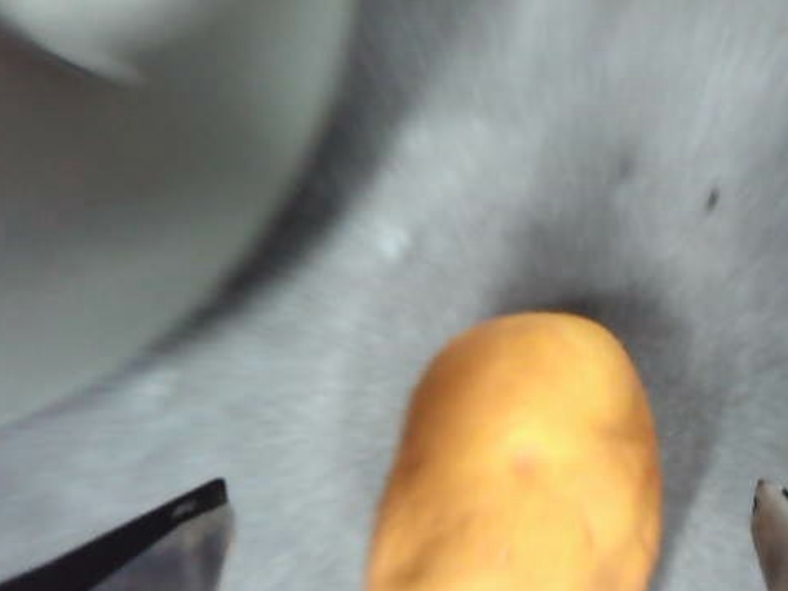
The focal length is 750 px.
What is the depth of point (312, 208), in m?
0.219
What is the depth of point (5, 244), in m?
0.128
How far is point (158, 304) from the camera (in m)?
0.176
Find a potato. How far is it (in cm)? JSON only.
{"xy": [520, 508], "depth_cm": 14.6}
